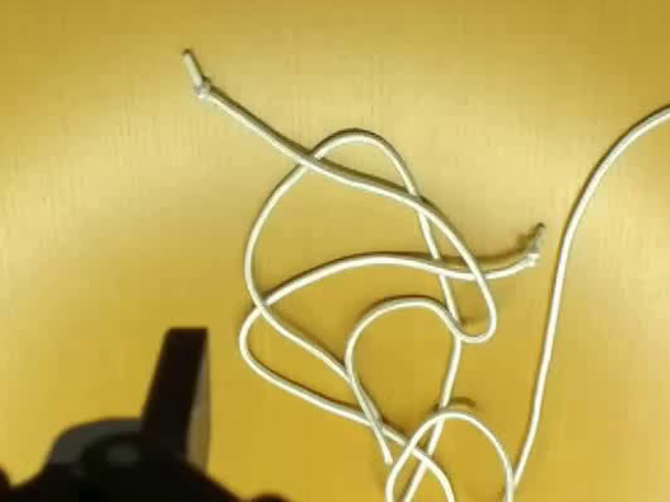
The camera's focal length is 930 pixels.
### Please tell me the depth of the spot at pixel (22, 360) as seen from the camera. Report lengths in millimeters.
652 millimetres

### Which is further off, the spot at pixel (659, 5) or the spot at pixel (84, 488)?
the spot at pixel (659, 5)

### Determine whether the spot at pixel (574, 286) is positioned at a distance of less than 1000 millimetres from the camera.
yes

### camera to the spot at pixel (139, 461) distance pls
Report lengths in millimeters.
113 millimetres

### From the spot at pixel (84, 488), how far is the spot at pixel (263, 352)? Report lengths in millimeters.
544 millimetres

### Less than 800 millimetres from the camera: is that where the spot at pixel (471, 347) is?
yes

